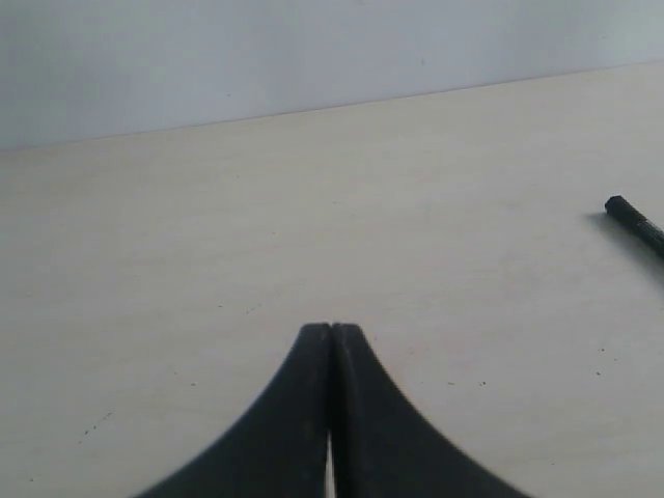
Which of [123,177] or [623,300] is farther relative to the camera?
[123,177]

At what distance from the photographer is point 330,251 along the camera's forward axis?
1.383 ft

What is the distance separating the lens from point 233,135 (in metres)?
0.623

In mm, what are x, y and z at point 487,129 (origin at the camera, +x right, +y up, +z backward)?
(174, 108, -570)

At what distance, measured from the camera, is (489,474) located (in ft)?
0.212

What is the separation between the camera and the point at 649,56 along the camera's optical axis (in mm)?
700

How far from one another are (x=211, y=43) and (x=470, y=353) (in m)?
0.465

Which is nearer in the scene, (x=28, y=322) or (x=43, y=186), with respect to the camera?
(x=28, y=322)

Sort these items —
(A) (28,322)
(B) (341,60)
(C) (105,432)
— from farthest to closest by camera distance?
1. (B) (341,60)
2. (A) (28,322)
3. (C) (105,432)

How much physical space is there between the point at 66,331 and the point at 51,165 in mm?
303

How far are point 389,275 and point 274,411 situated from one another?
31.5cm

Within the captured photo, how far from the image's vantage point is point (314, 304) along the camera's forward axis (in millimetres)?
373

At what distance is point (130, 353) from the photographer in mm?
352

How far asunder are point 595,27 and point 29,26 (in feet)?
2.221

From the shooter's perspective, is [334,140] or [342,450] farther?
[334,140]

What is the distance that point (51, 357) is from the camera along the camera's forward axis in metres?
0.356

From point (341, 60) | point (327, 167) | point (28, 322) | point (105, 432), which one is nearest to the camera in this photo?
point (105, 432)

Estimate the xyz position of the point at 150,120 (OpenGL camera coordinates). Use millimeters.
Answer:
(-227, 134, -652)

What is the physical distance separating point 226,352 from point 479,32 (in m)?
0.513

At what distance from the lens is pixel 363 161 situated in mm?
540

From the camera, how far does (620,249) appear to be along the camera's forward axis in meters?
0.386

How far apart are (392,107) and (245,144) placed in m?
0.193

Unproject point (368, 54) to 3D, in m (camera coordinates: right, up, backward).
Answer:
(0.048, 0.214, -0.638)
